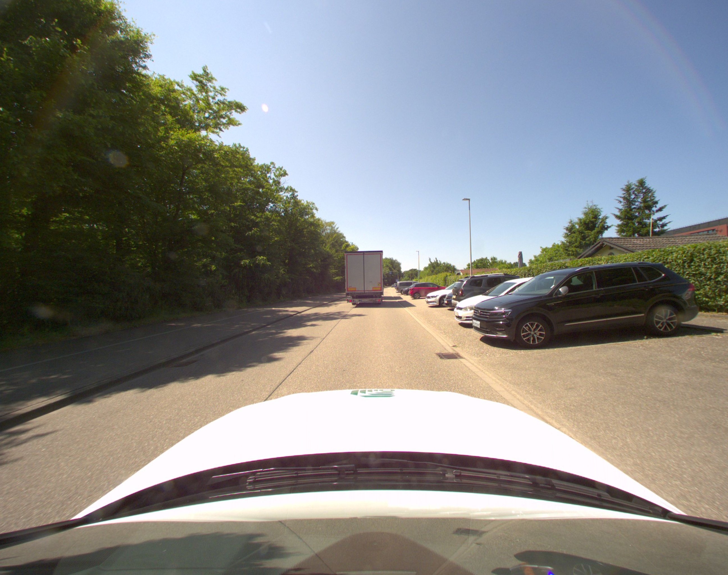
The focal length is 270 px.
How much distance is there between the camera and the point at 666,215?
3552cm

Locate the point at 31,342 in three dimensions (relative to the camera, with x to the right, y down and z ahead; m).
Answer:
(-8.99, 1.50, 7.25)

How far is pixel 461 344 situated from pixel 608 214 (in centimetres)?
3938

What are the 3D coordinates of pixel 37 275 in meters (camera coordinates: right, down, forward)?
(-11.00, -0.36, 9.04)

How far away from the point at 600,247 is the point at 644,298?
11.1m

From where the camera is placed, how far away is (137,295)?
36.0ft

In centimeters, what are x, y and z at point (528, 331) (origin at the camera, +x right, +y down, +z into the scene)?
(348, 99, 597)

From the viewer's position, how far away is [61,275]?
30.3 ft

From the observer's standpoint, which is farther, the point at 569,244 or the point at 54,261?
the point at 569,244

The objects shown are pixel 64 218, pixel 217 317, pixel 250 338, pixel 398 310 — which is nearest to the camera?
pixel 250 338

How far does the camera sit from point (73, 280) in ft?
28.8

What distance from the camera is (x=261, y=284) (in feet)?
78.2

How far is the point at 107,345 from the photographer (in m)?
7.08

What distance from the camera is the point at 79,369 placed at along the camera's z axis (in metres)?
5.18

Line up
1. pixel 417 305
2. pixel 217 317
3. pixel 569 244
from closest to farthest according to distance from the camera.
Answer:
pixel 217 317, pixel 417 305, pixel 569 244

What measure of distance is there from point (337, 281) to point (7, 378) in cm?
5353

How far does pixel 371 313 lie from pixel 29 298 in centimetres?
1234

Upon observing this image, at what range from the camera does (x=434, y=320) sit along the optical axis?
35.2 feet

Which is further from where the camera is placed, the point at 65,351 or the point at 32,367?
the point at 65,351

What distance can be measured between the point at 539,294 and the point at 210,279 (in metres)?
17.5

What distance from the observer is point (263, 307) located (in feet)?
60.3

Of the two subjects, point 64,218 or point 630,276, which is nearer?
point 630,276

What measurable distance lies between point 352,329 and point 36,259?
1044cm
